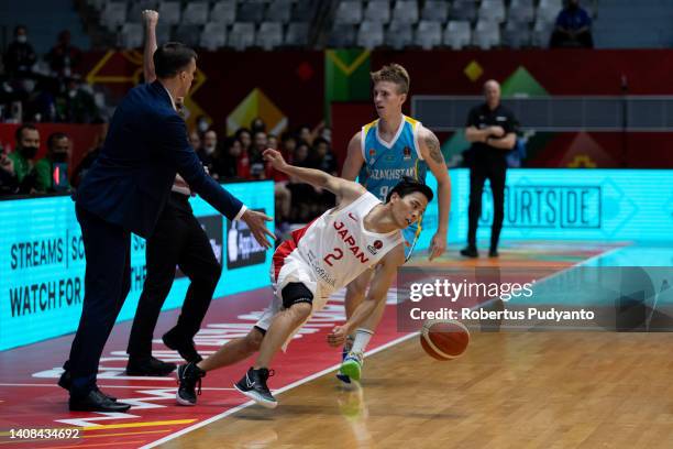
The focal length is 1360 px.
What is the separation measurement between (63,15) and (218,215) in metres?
15.6

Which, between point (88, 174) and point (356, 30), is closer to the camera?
point (88, 174)

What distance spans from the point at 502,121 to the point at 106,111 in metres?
10.1

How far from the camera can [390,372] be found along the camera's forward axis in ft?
31.6

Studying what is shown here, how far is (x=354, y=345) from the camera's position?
30.1ft

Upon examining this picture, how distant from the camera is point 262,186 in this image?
15.4m

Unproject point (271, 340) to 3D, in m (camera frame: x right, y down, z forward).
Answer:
(-0.38, 0.68, 7.95)

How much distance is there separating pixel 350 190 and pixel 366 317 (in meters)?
0.91

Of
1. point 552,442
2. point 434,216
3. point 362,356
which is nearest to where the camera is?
point 552,442

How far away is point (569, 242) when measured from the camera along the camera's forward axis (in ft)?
69.5

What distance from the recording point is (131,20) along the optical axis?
93.6ft

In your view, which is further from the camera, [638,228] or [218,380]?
[638,228]

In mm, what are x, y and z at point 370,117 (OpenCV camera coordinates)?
(634, -2026, 25797)

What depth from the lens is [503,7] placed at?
2747 centimetres

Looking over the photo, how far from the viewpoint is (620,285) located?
1535cm

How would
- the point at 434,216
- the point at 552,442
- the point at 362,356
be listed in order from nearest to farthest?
the point at 552,442 → the point at 362,356 → the point at 434,216

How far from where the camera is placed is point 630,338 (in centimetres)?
1147

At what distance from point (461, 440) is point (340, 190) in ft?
6.28

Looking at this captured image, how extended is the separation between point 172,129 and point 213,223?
20.3 ft

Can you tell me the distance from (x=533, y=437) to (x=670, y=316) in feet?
18.0

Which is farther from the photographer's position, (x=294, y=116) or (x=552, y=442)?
(x=294, y=116)

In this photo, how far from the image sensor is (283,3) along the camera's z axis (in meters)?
28.4

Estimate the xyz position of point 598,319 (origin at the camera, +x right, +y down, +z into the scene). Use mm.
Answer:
(2397, 869, 12477)
